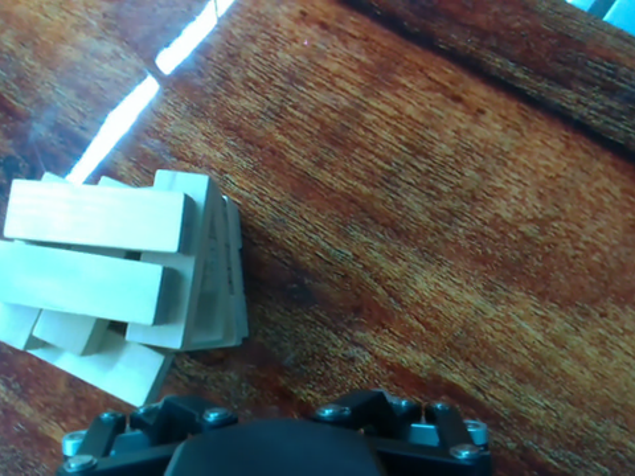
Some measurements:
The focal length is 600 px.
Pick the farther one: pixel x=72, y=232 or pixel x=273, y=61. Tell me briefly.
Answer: Of pixel x=72, y=232 and pixel x=273, y=61, the more distant from the viewpoint is pixel x=273, y=61.
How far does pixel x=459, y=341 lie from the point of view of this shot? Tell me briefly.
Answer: The distance from the camera to pixel x=459, y=341 is 12.8in.
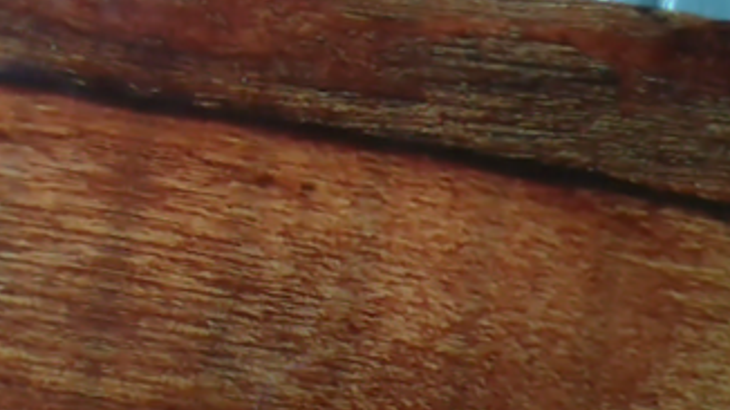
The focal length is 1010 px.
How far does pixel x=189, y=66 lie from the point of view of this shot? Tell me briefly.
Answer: The distance from the camera to pixel x=189, y=66 is 13.4in.
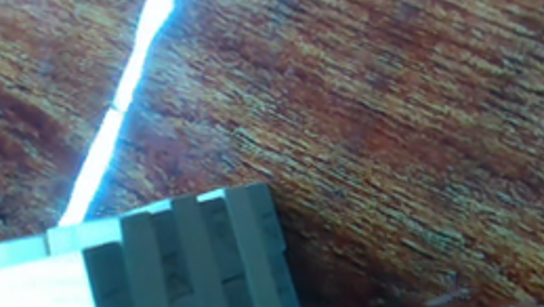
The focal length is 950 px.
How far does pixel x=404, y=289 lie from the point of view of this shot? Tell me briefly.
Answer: The distance from the camera to pixel x=404, y=289 is 12.1in.
